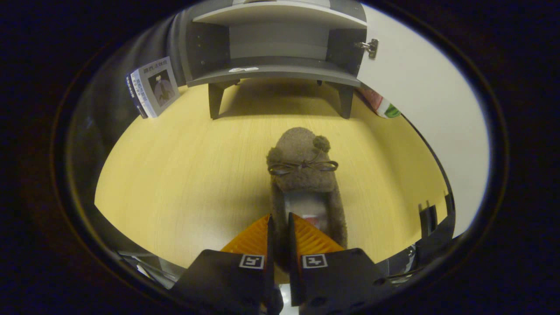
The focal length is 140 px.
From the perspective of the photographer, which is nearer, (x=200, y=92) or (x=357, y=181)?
(x=357, y=181)

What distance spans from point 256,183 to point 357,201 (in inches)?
6.38

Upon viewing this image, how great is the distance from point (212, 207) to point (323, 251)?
174mm

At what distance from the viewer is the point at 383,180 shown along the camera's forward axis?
220 mm

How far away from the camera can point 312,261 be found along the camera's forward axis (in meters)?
0.061

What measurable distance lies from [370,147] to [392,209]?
0.153 meters

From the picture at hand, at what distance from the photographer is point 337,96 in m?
0.396

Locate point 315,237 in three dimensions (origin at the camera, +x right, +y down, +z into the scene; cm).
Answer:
(2.5, 6.9, 10.0)

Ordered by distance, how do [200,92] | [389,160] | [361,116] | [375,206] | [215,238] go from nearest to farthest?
[215,238]
[375,206]
[389,160]
[361,116]
[200,92]

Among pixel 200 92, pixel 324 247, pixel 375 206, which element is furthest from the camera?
pixel 200 92

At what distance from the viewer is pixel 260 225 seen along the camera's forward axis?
0.122 m

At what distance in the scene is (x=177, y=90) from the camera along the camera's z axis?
37.3 cm

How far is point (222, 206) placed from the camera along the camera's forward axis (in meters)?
0.190

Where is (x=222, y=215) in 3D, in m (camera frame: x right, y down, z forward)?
(-0.088, 0.088, 0.182)

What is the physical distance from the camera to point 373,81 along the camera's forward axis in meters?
0.175

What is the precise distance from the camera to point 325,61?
373mm

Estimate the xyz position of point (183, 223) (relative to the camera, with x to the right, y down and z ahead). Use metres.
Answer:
(-0.159, 0.111, 0.168)

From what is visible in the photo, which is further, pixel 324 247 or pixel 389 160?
pixel 389 160

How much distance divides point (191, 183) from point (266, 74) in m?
0.252

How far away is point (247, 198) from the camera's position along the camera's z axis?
19.9 cm

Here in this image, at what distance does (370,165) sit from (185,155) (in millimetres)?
362

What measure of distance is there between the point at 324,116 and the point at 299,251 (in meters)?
0.319

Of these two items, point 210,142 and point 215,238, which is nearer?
point 215,238
